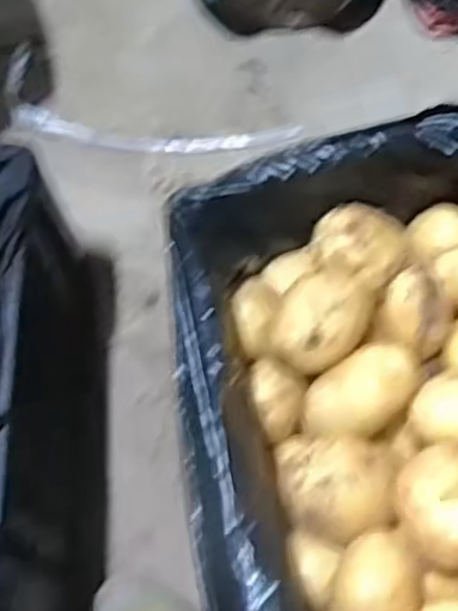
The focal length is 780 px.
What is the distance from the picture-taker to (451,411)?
0.549 metres

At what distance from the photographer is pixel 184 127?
1003mm

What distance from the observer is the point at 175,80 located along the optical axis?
1033 millimetres

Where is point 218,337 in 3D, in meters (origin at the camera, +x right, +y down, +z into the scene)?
(-0.007, 0.021, 0.539)

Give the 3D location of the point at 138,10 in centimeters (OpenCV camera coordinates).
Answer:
(-12.9, -42.0, 107.3)

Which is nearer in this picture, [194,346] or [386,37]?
[194,346]

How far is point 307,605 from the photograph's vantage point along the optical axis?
21.16 inches

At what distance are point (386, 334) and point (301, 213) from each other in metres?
0.125

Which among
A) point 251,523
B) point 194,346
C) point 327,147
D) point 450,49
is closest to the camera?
point 251,523

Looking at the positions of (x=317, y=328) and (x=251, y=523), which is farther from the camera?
(x=317, y=328)

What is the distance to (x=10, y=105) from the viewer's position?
1.000 m

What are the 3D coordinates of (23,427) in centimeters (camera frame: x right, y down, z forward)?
(-16.5, 9.6, 65.1)

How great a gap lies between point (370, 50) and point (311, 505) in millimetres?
678

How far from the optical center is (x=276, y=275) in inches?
26.25

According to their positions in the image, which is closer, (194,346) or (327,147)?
(194,346)

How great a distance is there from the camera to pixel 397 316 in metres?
0.595

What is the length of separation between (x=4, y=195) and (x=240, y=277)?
0.719ft

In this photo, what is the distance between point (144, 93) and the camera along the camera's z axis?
1035 mm

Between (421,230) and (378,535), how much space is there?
0.270m

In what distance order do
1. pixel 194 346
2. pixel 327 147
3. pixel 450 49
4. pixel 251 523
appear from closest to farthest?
pixel 251 523, pixel 194 346, pixel 327 147, pixel 450 49

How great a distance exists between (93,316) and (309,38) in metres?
0.482

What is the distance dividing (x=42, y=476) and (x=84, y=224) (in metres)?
0.347

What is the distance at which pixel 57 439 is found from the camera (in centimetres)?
72.7
